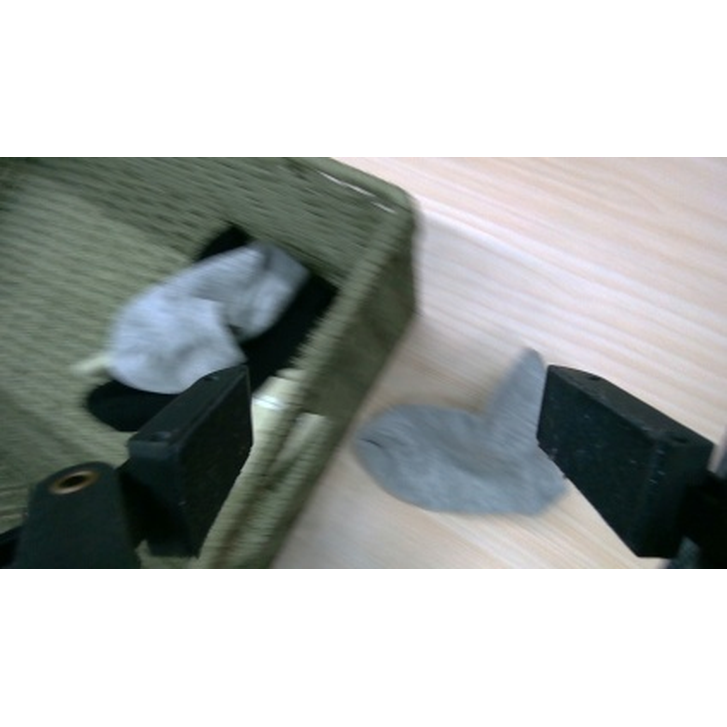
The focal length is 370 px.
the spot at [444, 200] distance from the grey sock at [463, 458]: 7 inches
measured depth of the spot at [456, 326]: 10 inches
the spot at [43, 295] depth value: 12 inches
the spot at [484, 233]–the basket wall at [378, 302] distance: 5 inches
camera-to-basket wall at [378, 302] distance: 6 inches
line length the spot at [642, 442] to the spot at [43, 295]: 16 inches
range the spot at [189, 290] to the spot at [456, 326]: 6 inches
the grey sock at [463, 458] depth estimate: 9 inches
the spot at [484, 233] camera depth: 10 inches
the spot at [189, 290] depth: 8 inches
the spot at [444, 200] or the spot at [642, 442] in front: The spot at [642, 442]
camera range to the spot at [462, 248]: 10 inches
